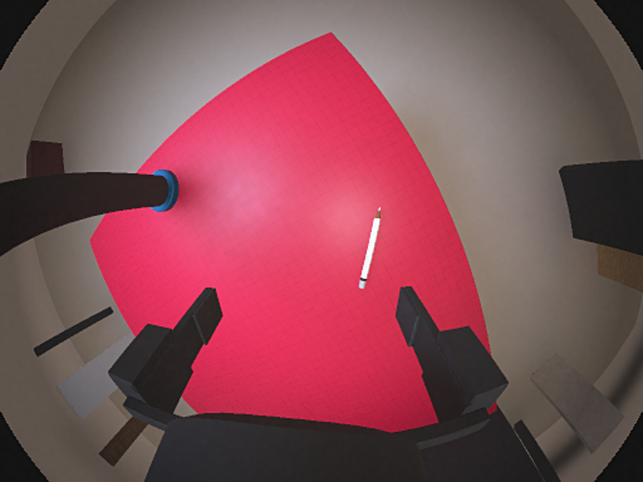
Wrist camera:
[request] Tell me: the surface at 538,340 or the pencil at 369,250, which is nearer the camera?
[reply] pencil at 369,250
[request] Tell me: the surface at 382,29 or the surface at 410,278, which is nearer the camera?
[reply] surface at 410,278
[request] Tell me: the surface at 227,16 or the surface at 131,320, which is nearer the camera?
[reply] surface at 131,320
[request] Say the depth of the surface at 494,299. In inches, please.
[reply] 43.0
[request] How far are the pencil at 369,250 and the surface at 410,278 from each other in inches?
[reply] 3.7
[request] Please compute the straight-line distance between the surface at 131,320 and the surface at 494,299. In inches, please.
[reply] 69.1
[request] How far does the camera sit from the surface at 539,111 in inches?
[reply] 33.4
